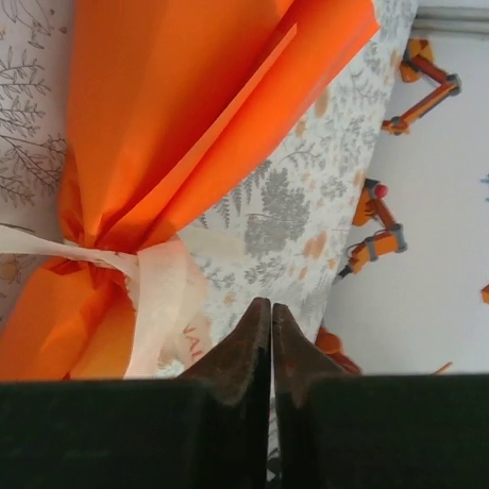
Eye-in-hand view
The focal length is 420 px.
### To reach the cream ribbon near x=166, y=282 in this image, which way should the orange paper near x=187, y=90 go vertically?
down

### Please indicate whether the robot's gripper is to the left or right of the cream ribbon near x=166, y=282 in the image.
right

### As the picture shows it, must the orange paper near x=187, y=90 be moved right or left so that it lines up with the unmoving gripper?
right

